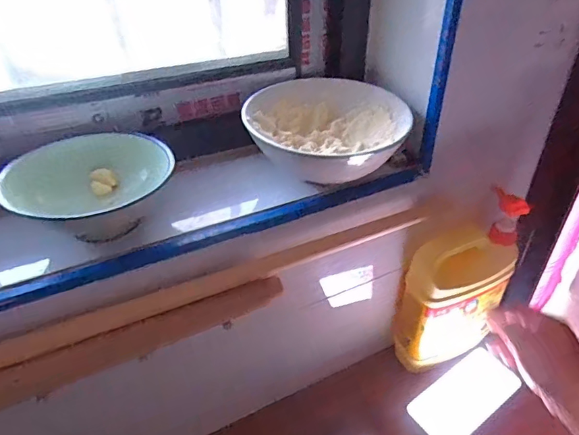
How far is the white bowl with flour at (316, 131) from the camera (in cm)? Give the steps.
Opposite edges: (241, 120), (414, 120)
Actual span ≈ 17.9 cm
Apparent span = 414 - 241 = 173 px
Focal length ≈ 460 px
Distance from the camera = focal length * actual span / apparent span = 460 * 17.9 / 173 = 47.6 cm
